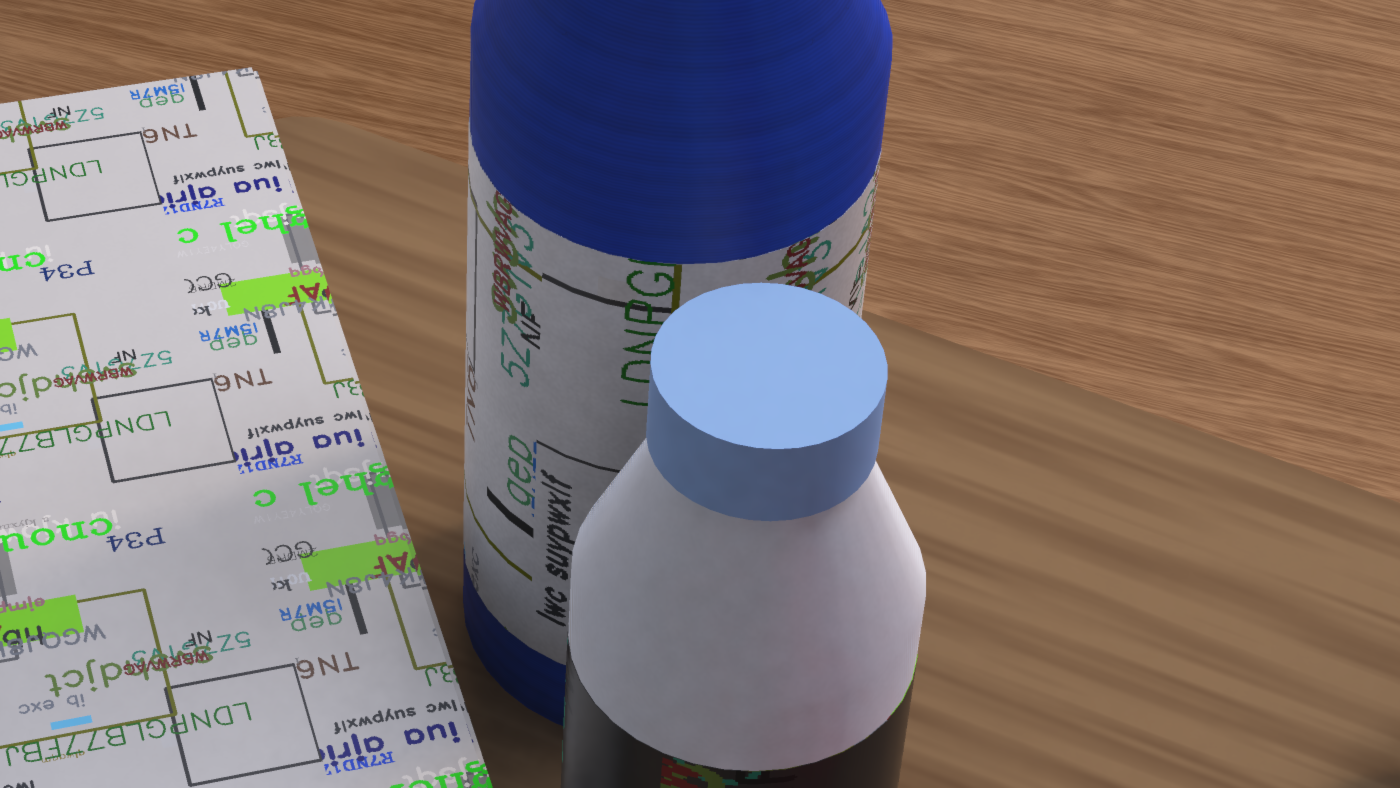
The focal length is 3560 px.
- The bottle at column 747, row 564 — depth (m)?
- 0.452 m
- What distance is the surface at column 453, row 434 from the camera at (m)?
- 0.616 m
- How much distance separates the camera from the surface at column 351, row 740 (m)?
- 0.531 m
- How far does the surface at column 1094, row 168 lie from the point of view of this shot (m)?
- 2.113 m
